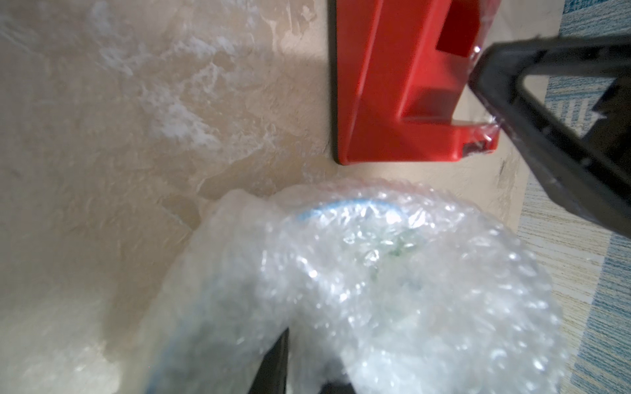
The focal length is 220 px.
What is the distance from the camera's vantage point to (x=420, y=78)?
0.320 ft

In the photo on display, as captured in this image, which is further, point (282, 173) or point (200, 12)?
point (282, 173)

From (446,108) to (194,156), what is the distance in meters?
0.121

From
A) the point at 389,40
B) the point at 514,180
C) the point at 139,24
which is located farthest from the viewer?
the point at 514,180

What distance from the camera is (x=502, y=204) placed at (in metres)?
0.328

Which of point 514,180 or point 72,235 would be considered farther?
point 514,180

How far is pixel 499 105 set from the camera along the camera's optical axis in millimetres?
94

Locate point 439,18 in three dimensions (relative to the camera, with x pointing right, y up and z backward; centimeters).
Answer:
(5.4, 6.5, -8.9)

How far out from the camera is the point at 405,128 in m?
0.103

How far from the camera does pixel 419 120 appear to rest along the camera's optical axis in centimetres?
10.4

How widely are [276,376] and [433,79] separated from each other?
12.4 centimetres

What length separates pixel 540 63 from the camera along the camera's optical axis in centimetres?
8.2

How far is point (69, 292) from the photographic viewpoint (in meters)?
0.082

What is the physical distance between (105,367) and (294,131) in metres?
0.129

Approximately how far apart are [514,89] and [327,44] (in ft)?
0.279

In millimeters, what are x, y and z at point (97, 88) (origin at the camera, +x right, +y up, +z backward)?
(-70, 33, -74)

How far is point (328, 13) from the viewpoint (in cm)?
11.2
